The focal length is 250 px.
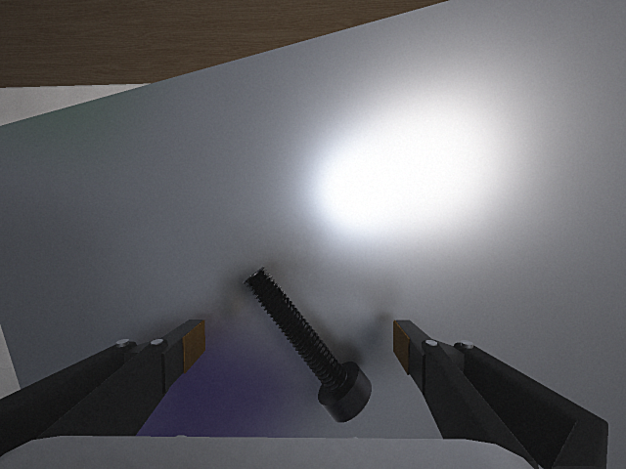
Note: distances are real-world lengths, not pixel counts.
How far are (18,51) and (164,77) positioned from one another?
0.54m

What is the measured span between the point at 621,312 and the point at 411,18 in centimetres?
22.3

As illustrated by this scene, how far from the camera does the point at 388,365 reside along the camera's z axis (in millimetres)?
166

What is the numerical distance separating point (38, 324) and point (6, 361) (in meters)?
0.04

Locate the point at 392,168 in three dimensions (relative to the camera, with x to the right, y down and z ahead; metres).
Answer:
(0.050, -0.041, 0.158)

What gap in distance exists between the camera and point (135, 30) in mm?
885

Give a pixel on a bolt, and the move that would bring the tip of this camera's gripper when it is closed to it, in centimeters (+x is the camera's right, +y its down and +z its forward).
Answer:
(336, 379), offset (2.2, 2.6, 0.1)

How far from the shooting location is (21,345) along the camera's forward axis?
0.567ft

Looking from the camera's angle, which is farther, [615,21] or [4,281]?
[4,281]

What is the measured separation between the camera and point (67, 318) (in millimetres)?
171

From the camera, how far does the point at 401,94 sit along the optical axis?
156 mm

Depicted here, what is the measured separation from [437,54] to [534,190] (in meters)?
0.10

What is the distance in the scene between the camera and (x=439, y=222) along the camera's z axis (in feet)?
0.52

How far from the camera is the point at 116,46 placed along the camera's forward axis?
35.03 inches

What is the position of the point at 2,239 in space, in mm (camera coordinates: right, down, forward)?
(-207, 4, 169)

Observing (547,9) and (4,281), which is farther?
(4,281)

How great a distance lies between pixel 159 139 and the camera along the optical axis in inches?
6.37
